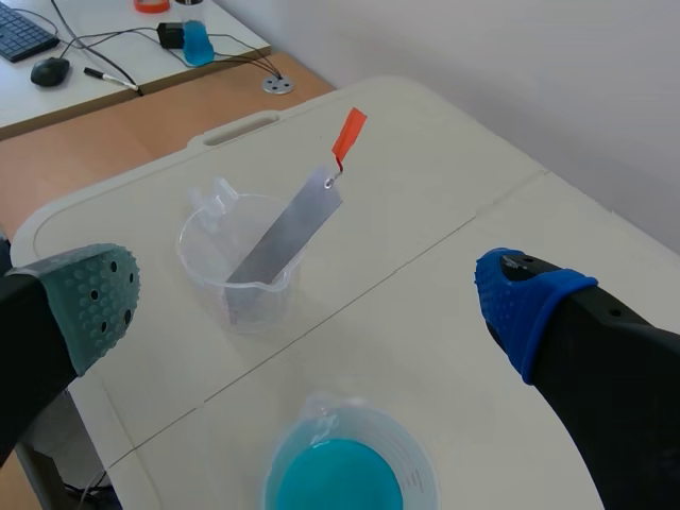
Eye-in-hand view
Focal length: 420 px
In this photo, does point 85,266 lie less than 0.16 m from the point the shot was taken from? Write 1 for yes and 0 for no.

1

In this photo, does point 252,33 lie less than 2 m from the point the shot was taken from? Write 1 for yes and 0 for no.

1

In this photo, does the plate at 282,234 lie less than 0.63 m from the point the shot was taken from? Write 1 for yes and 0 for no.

1

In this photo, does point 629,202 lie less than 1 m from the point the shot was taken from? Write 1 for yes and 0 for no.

1

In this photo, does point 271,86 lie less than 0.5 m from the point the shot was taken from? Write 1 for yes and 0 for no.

0

